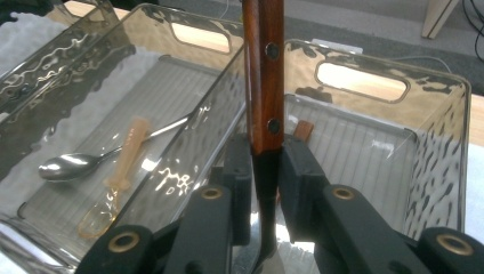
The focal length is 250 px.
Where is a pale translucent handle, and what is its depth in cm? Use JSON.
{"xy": [117, 182], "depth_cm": 24.4}
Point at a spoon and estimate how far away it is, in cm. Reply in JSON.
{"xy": [63, 168], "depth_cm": 24.5}
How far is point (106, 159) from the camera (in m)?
0.271
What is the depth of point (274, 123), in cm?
8.4
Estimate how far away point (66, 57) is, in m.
0.288
